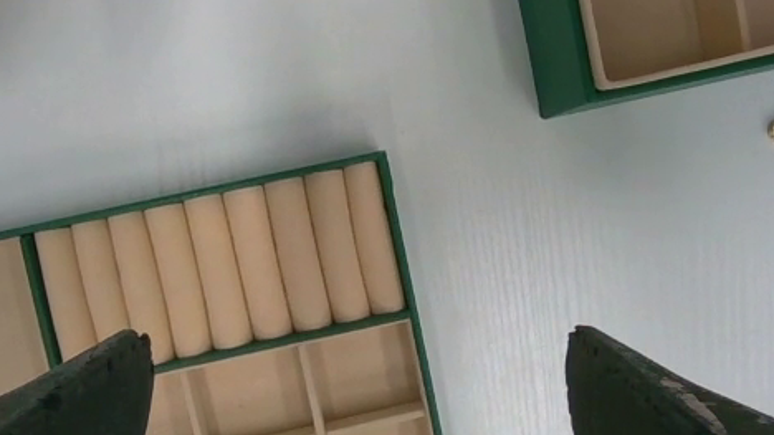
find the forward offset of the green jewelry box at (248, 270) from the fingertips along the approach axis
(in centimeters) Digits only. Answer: 10
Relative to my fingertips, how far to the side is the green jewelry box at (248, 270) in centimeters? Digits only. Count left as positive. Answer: +4
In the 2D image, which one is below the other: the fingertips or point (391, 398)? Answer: point (391, 398)
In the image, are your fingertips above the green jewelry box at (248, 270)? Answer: no
